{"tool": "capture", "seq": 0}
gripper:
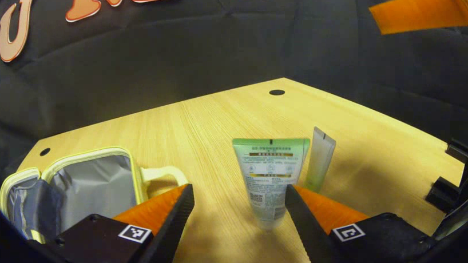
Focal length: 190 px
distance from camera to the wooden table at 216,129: 0.456 meters
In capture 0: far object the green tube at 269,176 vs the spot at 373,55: the spot at 373,55
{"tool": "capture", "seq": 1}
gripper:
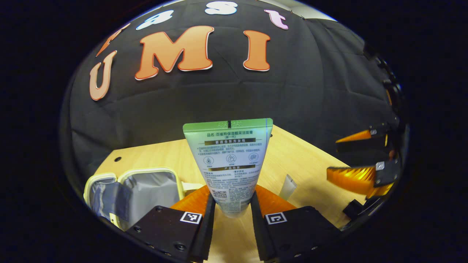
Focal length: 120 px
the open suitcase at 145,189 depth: 0.259 meters
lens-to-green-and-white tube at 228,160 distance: 0.073 meters
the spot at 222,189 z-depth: 0.087 meters
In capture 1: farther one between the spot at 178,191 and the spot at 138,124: the spot at 138,124
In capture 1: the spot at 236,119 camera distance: 0.674 meters
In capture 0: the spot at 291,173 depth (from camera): 0.140 meters
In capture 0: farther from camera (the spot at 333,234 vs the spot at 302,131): the spot at 302,131
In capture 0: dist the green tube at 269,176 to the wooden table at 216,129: 0.325 meters
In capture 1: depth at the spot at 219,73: 0.511 meters
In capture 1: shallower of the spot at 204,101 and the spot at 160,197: the spot at 160,197
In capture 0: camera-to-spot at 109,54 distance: 0.427 meters
